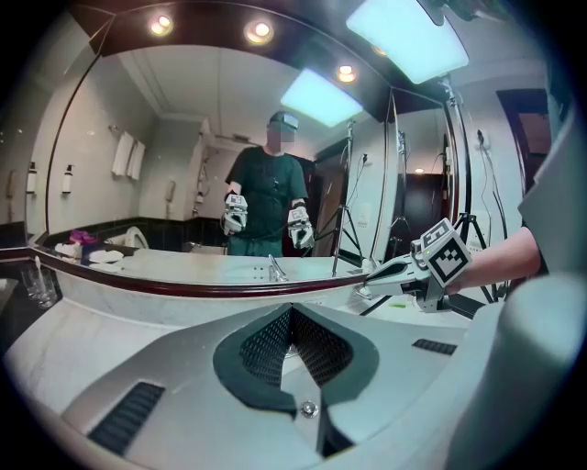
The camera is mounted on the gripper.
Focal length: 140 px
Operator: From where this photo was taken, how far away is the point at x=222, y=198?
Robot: 2.091 m
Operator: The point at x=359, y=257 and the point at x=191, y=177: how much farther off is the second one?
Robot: 0.431 m
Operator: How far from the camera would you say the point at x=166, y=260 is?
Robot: 0.613 m
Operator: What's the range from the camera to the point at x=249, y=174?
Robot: 0.834 m
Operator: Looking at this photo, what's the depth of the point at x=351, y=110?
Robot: 0.639 m
